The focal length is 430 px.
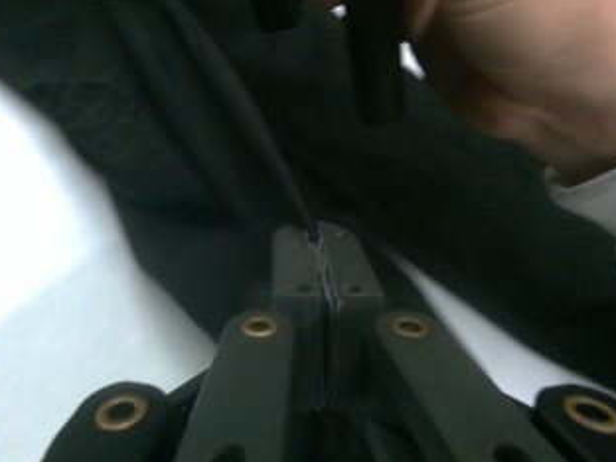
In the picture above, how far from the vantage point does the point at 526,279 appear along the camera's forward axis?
0.877 ft

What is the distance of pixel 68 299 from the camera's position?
0.468ft

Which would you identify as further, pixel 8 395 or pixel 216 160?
pixel 216 160

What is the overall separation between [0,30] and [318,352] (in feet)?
0.67

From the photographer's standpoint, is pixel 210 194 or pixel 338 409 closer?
pixel 338 409

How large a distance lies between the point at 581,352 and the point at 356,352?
226mm

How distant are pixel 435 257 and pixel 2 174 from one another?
0.20 m

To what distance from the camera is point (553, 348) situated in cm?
23.3

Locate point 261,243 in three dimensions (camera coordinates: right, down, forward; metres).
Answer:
(-0.018, 0.005, 0.167)

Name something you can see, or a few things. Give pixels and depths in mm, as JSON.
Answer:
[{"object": "black cloth", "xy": [443, 194], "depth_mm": 266}]

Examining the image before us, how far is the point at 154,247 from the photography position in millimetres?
163

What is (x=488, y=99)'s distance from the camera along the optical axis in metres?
0.17

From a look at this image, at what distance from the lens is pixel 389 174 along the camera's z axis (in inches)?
10.26

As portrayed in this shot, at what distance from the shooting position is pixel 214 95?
0.18 meters

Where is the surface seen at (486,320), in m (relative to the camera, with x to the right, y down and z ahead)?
(0.095, 0.048, 0.239)

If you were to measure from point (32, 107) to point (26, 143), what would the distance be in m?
0.02

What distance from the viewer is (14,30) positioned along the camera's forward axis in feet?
0.59

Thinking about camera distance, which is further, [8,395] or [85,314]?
[85,314]
